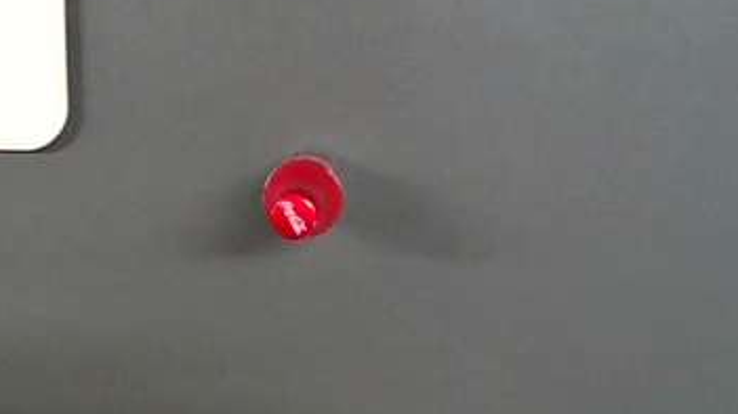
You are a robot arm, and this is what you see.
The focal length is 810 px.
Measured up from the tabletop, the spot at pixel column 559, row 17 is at 0 mm.
